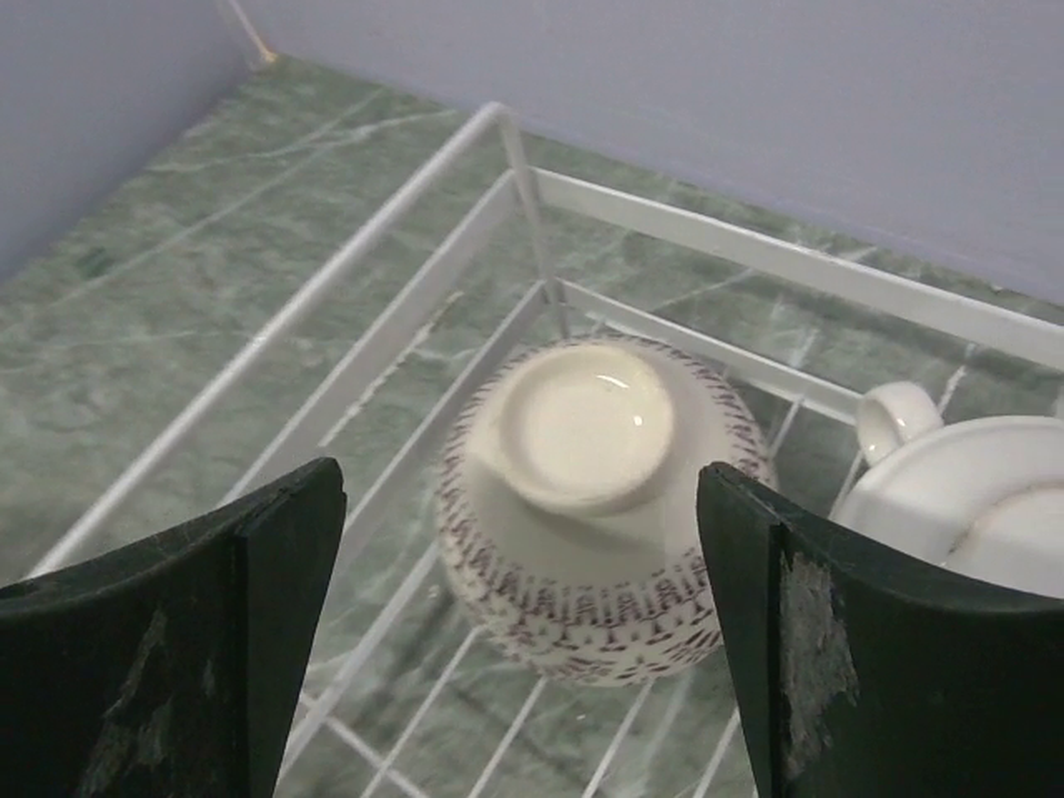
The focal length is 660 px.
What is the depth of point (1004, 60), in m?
0.222
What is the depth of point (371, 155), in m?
0.414
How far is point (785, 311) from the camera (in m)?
0.301
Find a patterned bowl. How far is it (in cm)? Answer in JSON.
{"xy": [574, 456], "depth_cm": 16.8}
